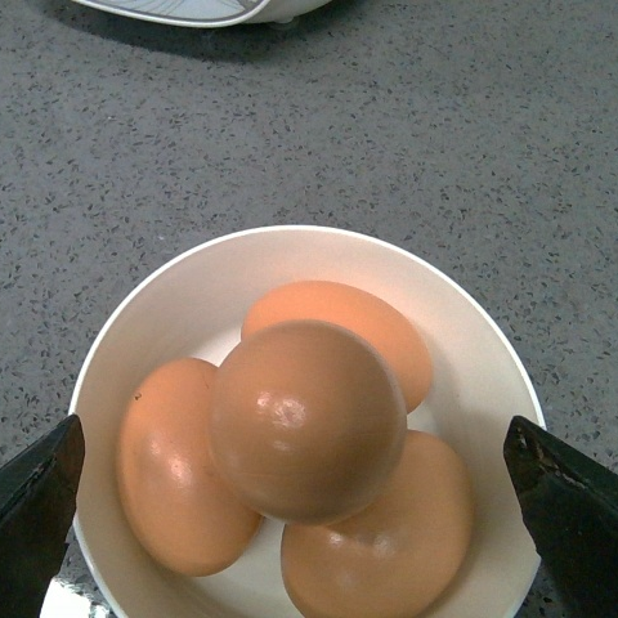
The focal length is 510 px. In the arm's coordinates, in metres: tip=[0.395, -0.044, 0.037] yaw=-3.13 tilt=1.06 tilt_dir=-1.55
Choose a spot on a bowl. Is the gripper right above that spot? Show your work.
Bowl: at (187, 309)
Where the gripper would land: (284, 430)
Offset right in the picture ≈ -0.025 m
Offset up in the picture ≈ 0.050 m
Picture right, in the arm's axes = (cos(yaw), sin(yaw)) = (cos(-3.13), sin(-3.13)) = (-1.000, -0.012)
Picture up, in the arm's axes = (-sin(yaw), cos(yaw)) = (0.012, -1.000)
Move = offset right × picture right + offset up × picture up = -0.025 × (-1.000, -0.012) + 0.050 × (0.012, -1.000) = (0.026, -0.050) m
New position = tip + move = (0.395, -0.044) + (0.026, -0.050) = (0.421, -0.094) m
Length of the move = √(0.026² + (-0.050)²) = 0.056 m
Lined up (within 0.02 m)? 0.056 ≥ 0.02, so no
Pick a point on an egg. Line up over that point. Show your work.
Egg: at (187, 518)
Where the gripper would land: (284, 430)
Offset right in the picture ≈ -0.021 m
Offset up in the picture ≈ -0.011 m
Picture right, in the arm's axes = (cos(yaw), sin(yaw)) = (cos(-3.13), sin(-3.13)) = (-1.000, -0.012)
Picture up, in the arm's axes = (-sin(yaw), cos(yaw)) = (0.012, -1.000)
Move = offset right × picture right + offset up × picture up = -0.021 × (-1.000, -0.012) + (-0.011) × (0.012, -1.000) = (0.021, 0.011) m
New position = tip + move = (0.395, -0.044) + (0.021, 0.011) = (0.416, -0.033) m
Length of the move = √(0.021² + 0.011²) = 0.024 m
Lined up to begin with (within 0.02 m)? 0.024 ≥ 0.02, so no
